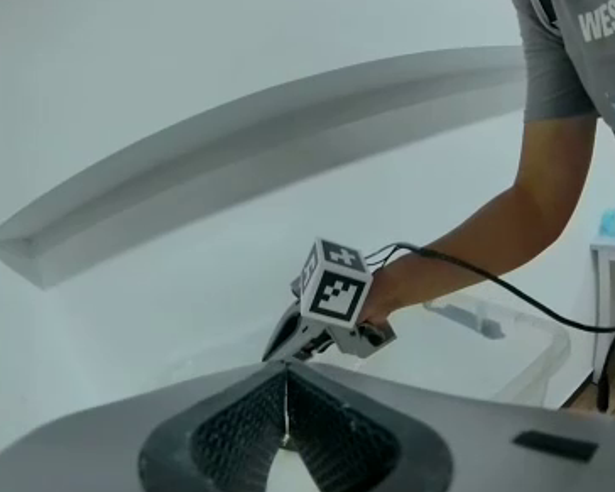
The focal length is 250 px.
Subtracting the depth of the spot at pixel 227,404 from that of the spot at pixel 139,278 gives 43 centimetres.
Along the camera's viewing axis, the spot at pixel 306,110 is 51 centimetres out.
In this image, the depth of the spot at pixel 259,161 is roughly 51 centimetres.
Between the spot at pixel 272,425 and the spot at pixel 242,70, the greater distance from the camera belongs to the spot at pixel 242,70.
